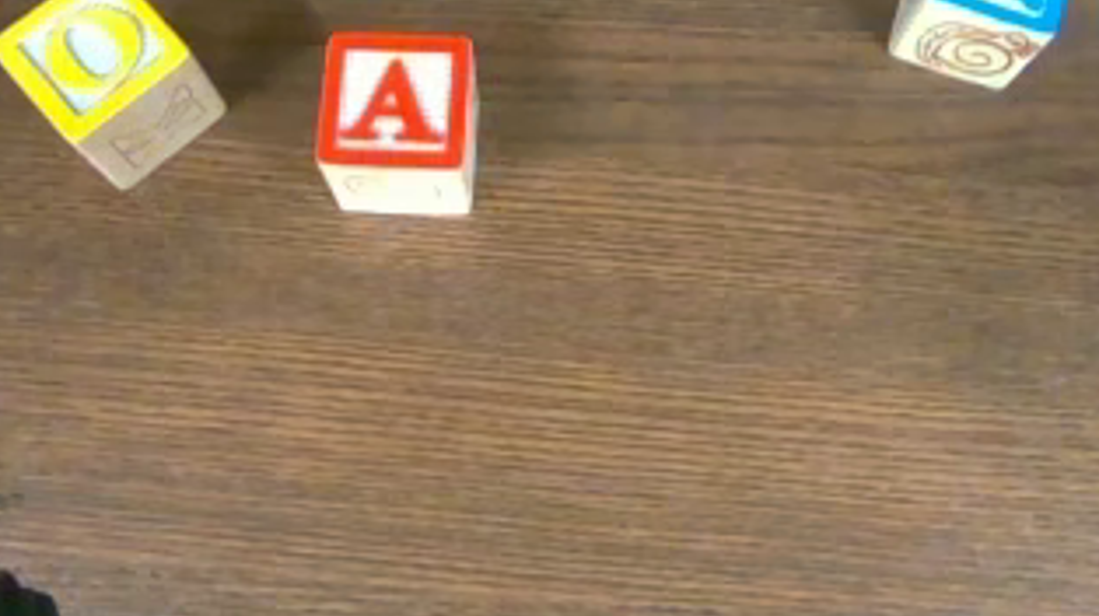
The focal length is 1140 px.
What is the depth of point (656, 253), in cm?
26.1
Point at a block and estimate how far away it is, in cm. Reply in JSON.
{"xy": [96, 54], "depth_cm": 23.5}
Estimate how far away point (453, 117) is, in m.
0.234
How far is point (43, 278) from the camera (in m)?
0.252
